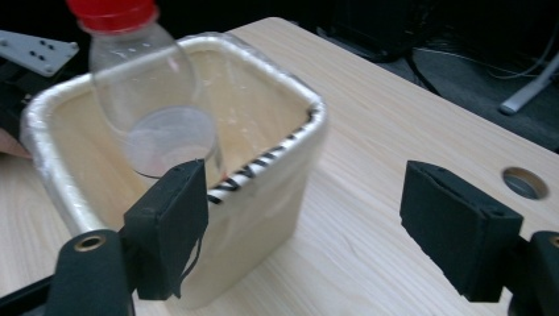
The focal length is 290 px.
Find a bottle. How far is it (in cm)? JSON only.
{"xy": [148, 88], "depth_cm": 14.8}
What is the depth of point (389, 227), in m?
0.296
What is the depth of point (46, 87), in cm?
28.9
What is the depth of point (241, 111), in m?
0.272
